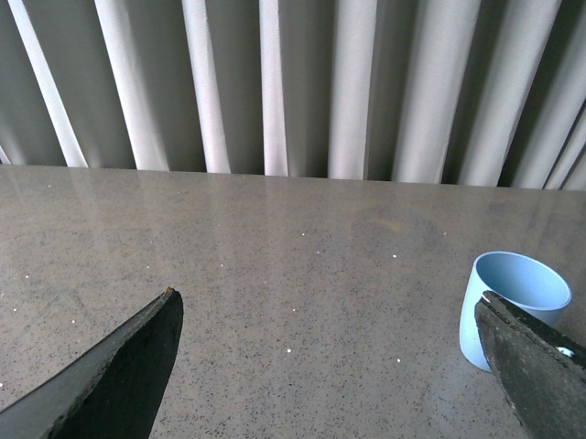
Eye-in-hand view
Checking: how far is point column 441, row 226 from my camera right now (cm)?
roughly 59.0 cm

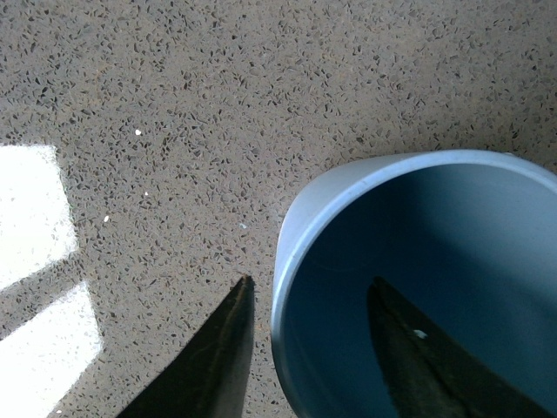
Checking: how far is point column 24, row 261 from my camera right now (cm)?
roughly 17.3 cm

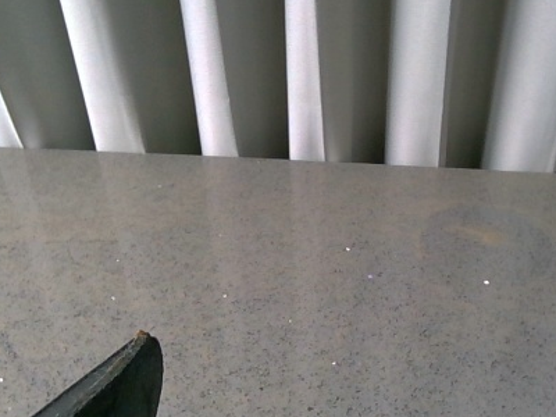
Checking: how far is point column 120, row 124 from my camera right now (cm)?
roughly 77.4 cm

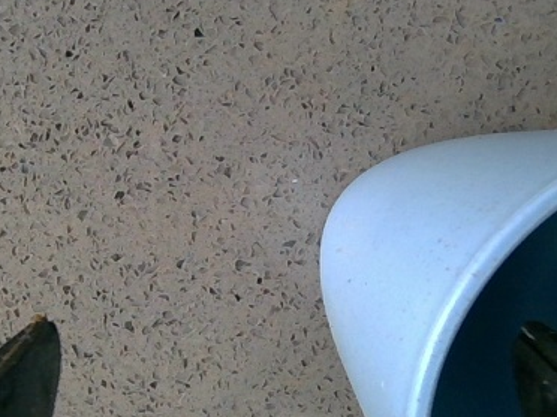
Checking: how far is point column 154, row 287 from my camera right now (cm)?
roughly 17.2 cm

